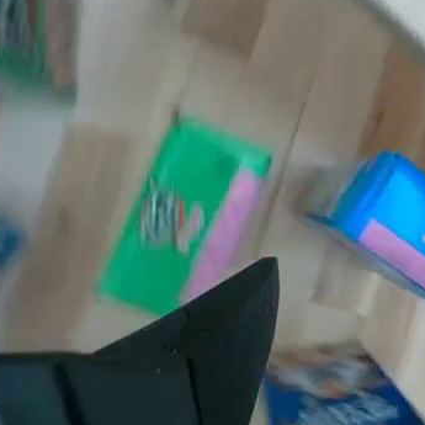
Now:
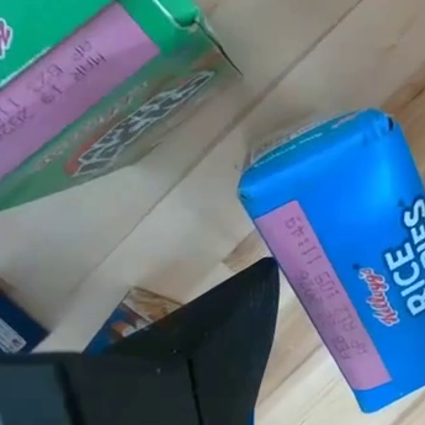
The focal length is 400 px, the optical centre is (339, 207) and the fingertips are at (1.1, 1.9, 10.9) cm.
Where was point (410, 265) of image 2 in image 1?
out of view
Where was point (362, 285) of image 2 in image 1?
out of view
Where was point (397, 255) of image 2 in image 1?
out of view
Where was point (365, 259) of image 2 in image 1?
[421, 230]
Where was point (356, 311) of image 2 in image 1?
out of view
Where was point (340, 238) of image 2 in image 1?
[405, 226]
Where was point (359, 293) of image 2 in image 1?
out of view
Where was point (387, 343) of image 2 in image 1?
out of view
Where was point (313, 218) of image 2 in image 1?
[387, 224]
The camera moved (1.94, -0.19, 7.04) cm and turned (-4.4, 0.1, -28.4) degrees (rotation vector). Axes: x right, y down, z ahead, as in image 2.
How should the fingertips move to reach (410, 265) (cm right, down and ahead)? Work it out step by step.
In image 1: out of view, so can't triangulate
Estimated depth ≈ 9.5 cm
Right of the camera = (x - centre x) × depth / focal length = (410 - 339) × 9.5 / 400 = 1.7 cm
Down from the camera = (y - centre y) × depth / focal length = (265 - 207) × 9.5 / 400 = 1.4 cm
Offset = (right, down, depth) - fingertips = (1.7, 1.4, 9.5) - (1.1, 1.9, 10.9) = (0.6, -0.5, -1.4) cm
Would the fingertips close on that exact spot? yes
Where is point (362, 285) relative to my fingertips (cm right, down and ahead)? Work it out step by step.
In image 1: out of view, so can't triangulate
Estimated depth ≈ 9.4 cm
Right of the camera = (x - centre x) × depth / focal length = (362 - 339) × 9.4 / 400 = 0.5 cm
Down from the camera = (y - centre y) × depth / focal length = (285 - 207) × 9.4 / 400 = 1.8 cm
Offset = (right, down, depth) - fingertips = (0.5, 1.8, 9.4) - (1.1, 1.9, 10.9) = (-0.6, -0.1, -1.5) cm
Would the fingertips close on that exact spot? yes
